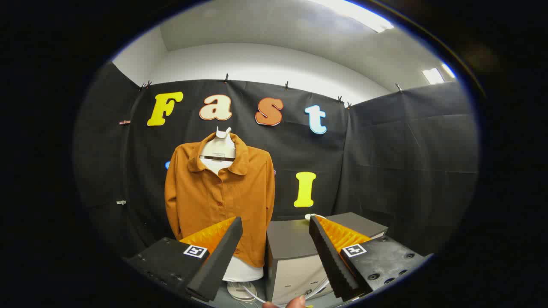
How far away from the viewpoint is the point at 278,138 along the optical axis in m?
0.968

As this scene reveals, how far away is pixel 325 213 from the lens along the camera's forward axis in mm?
1063

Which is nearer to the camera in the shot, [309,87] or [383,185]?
[383,185]

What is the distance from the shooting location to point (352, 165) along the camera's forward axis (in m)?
1.024

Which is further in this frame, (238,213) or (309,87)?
(309,87)

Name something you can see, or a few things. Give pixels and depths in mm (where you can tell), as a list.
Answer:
- white mannequin torso (218, 149): 481 mm
- thin white cord (252, 295)
- orange shirt (220, 196): 448 mm
- black cloth wall (385, 162): 764 mm
- grey box-shaped cabinet (290, 252): 352 mm

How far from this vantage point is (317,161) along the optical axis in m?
1.045

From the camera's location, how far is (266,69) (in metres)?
1.045

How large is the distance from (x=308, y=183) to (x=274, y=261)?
0.762 meters

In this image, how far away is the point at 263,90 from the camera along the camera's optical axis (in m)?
0.937

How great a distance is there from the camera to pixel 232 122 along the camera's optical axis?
0.868 meters

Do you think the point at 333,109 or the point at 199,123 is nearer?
the point at 199,123

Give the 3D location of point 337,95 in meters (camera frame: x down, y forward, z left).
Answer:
(-0.762, 1.212, -0.615)

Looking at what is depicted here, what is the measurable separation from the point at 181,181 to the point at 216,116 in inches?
23.43

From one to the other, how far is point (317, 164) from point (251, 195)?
0.700m

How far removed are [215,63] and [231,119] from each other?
0.782 m

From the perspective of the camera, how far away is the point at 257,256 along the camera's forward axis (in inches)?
16.68

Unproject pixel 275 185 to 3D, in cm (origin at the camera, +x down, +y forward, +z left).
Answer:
(20.3, 95.2, 1.4)
